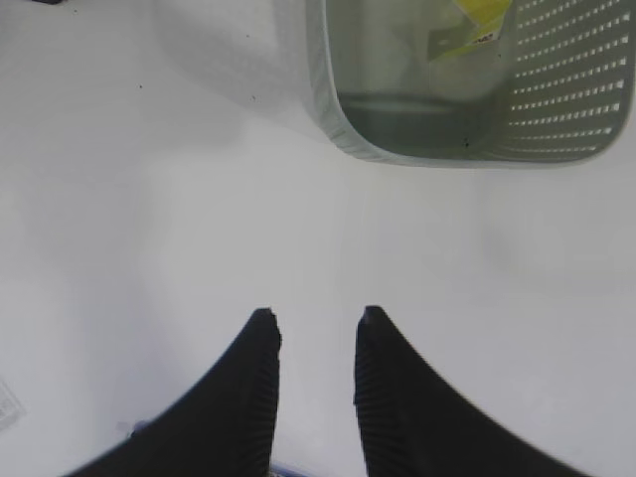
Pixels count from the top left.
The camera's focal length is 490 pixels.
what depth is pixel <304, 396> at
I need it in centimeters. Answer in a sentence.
Pixel <304, 396> has a depth from the camera of 29.9 centimeters.
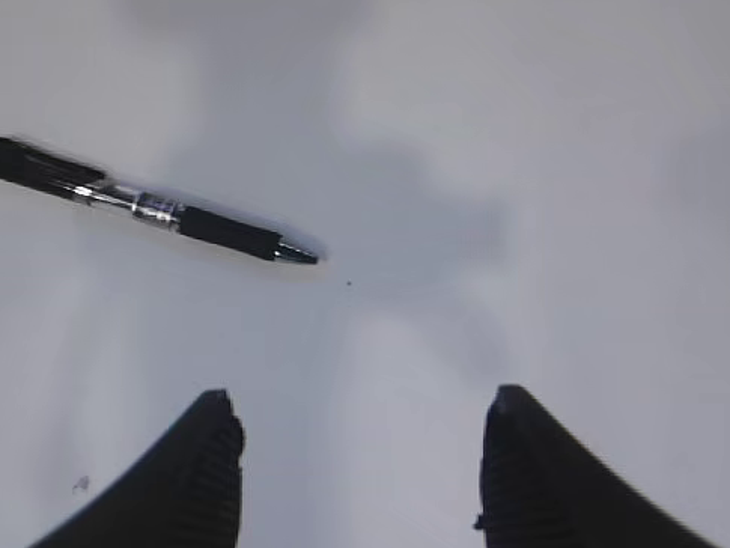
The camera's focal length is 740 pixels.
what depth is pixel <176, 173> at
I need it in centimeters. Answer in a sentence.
Pixel <176, 173> has a depth from the camera of 29.2 centimeters.
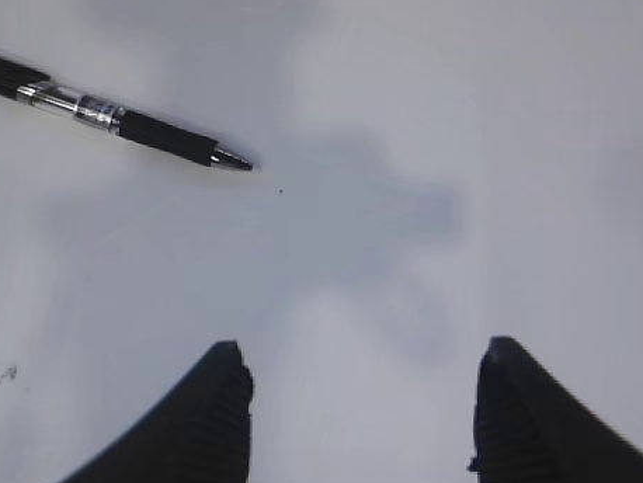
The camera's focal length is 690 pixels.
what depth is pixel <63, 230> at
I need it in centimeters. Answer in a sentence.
Pixel <63, 230> has a depth from the camera of 28.8 centimeters.
